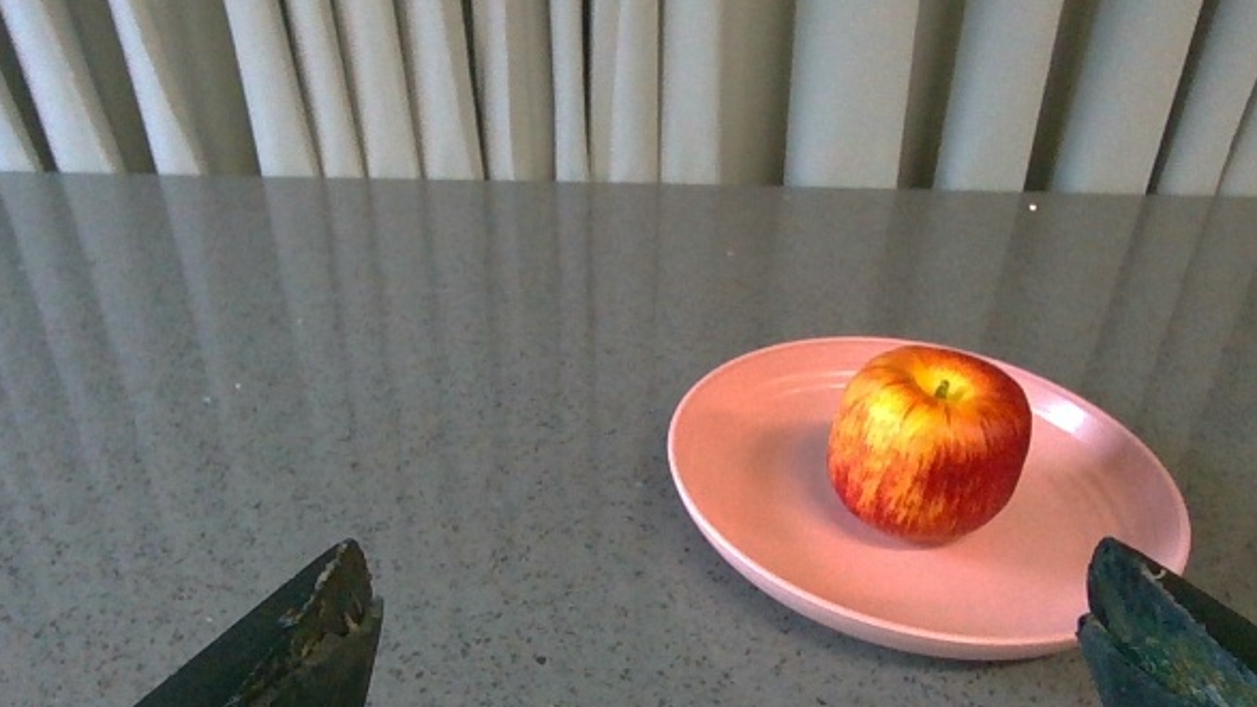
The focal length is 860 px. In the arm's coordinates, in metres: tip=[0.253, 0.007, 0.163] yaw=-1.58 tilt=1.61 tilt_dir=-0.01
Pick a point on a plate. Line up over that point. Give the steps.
Plate: at (767, 491)
Spot straight below the gripper: below the picture
Error right in the picture: about 0.050 m
Error up in the picture: about 0.209 m
Picture right, in the arm's axes = (cos(yaw), sin(yaw)) = (cos(-1.58), sin(-1.58)) = (-0.009, -1.000)
Picture up, in the arm's axes = (-sin(yaw), cos(yaw)) = (1.000, -0.009)
Move = error right * picture right + error up * picture up = 0.050 * (-0.009, -1.000) + 0.209 * (1.000, -0.009) = (0.209, -0.052) m
Goal = tip + move = (0.253, 0.007) + (0.209, -0.052) = (0.462, -0.045) m
Distance to move = sqrt(0.209^2 + (-0.052)^2) = 0.215 m
Lined up already (within 0.02 m)? 0.215 >= 0.02, so no
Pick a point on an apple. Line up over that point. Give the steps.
Apple: at (932, 440)
Spot straight below the gripper: below the picture
Error right in the picture: about 0.094 m
Error up in the picture: about 0.167 m
Picture right, in the arm's axes = (cos(yaw), sin(yaw)) = (cos(-1.58), sin(-1.58)) = (-0.009, -1.000)
Picture up, in the arm's axes = (-sin(yaw), cos(yaw)) = (1.000, -0.009)
Move = error right * picture right + error up * picture up = 0.094 * (-0.009, -1.000) + 0.167 * (1.000, -0.009) = (0.166, -0.096) m
Goal = tip + move = (0.253, 0.007) + (0.166, -0.096) = (0.419, -0.089) m
Distance to move = sqrt(0.166^2 + (-0.096)^2) = 0.192 m
Lined up already (within 0.02 m)? 0.192 >= 0.02, so no
